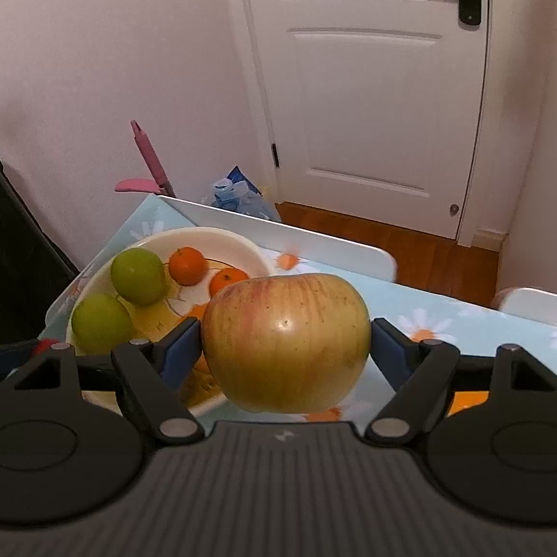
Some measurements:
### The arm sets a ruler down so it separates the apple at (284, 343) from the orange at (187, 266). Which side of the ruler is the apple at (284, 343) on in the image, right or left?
Right.

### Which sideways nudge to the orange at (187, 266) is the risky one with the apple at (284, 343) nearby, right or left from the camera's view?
Right.

